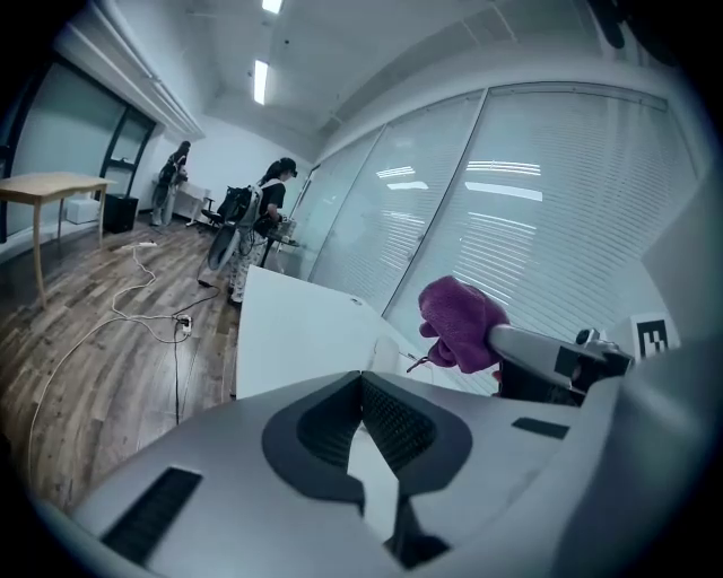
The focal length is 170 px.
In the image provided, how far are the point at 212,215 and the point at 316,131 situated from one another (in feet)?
10.254

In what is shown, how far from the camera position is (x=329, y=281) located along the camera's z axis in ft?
4.518

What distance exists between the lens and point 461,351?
132mm

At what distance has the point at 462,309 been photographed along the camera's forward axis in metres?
0.130

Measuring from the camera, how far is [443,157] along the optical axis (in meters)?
0.780

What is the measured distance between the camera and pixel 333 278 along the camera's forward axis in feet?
4.378

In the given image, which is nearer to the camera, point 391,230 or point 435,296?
point 435,296

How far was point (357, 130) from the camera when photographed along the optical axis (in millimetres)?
2023

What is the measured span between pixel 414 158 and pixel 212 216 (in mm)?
3970

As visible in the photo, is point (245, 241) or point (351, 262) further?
point (245, 241)

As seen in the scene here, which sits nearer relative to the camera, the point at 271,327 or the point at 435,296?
the point at 435,296

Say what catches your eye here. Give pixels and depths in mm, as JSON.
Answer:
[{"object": "cloth", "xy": [462, 322], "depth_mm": 129}]

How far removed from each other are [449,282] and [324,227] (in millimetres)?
1847

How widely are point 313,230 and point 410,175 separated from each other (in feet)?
4.789

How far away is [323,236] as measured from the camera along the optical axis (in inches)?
68.70

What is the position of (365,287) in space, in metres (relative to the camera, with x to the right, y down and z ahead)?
(0.027, 0.003, 1.010)

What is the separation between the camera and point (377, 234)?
1054mm

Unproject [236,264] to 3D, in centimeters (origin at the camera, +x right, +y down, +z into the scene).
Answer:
(-141.0, -25.1, 169.2)
